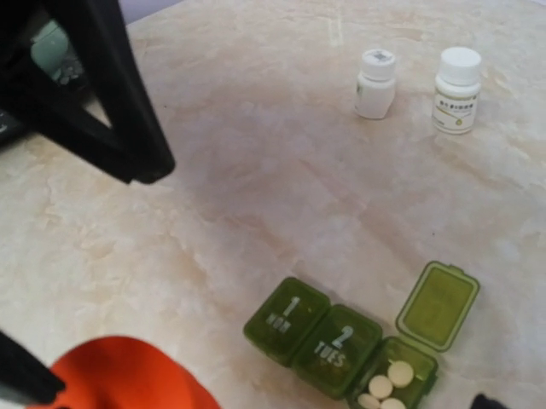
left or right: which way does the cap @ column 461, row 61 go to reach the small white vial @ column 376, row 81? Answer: left
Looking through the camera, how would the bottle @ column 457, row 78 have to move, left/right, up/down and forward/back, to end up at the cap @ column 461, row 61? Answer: right by 0.2 cm, up by 1.1 cm, back by 0.5 cm
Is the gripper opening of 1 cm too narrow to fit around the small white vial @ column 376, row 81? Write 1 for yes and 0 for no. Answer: 1
